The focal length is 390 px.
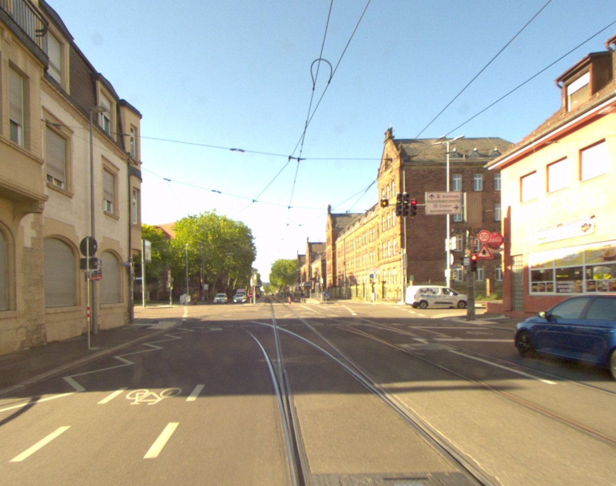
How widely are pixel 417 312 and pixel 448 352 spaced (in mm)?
16900

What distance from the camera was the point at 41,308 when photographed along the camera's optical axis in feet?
34.7

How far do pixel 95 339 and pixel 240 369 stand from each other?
8122mm

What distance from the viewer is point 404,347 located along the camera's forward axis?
10.5 metres

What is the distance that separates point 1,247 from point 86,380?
4879 millimetres

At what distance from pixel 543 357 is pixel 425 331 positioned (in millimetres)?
6445

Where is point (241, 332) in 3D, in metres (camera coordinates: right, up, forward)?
(-2.69, -3.57, 15.00)

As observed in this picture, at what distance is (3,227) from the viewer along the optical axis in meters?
9.28

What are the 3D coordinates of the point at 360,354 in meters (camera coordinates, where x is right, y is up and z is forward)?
(1.21, -2.72, 9.44)

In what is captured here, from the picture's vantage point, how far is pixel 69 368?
828 cm

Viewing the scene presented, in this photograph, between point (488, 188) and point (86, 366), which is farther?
point (488, 188)

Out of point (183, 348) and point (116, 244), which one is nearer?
point (183, 348)

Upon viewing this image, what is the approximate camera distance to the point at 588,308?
732cm

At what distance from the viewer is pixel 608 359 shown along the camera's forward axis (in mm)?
6650

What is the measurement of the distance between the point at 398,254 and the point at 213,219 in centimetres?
3669

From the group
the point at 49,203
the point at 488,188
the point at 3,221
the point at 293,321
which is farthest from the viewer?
the point at 488,188

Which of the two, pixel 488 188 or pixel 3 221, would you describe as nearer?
pixel 3 221

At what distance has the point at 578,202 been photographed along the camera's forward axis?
630 inches

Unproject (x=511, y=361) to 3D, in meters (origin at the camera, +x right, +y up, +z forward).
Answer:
(4.27, -2.58, 8.66)

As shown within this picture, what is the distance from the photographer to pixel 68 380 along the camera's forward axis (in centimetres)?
725

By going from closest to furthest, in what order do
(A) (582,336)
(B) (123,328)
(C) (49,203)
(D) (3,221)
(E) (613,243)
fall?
(A) (582,336)
(D) (3,221)
(C) (49,203)
(E) (613,243)
(B) (123,328)

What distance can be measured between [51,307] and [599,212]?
60.3 ft

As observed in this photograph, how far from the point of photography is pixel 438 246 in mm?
51877
